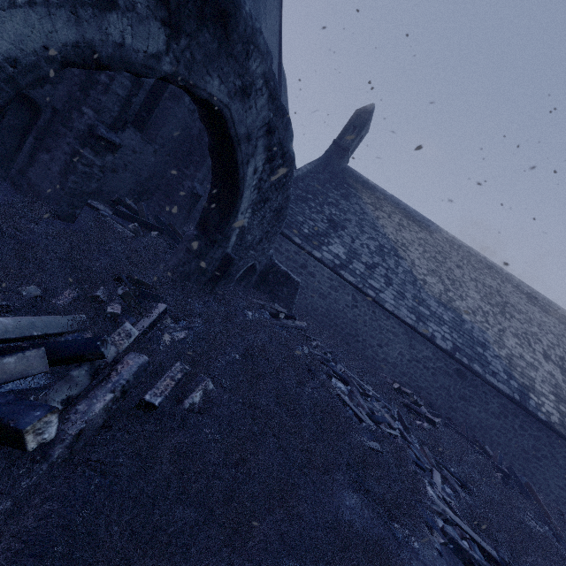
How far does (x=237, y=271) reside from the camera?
8.97 metres

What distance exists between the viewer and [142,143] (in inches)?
345

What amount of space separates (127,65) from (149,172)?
7520 millimetres

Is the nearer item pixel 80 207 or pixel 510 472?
pixel 80 207

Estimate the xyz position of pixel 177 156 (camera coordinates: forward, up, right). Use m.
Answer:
(10.21, 4.58, -3.81)

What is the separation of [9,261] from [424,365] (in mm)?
13941

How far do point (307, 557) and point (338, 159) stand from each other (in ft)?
63.4

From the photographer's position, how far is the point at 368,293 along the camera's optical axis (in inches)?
505

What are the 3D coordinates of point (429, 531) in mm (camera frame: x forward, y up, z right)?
(4418, -3886, 2285)

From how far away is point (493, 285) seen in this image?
651 inches

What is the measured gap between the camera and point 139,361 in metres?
3.17

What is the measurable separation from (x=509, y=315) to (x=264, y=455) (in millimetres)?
17091

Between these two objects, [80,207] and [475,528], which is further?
[80,207]

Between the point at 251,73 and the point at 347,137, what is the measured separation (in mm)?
17396

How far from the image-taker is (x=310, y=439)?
4.43 metres

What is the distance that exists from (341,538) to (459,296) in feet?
47.7

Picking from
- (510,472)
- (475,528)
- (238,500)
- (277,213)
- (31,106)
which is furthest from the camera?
(510,472)

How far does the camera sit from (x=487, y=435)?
12.3 metres

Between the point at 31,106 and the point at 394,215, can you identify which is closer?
the point at 31,106

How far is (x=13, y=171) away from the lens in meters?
6.32

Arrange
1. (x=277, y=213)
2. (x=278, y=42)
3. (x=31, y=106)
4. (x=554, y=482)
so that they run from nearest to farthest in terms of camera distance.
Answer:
(x=31, y=106), (x=277, y=213), (x=554, y=482), (x=278, y=42)

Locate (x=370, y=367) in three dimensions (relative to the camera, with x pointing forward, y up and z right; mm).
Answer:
(12305, -3672, 3826)

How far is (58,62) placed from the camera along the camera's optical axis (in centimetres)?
253
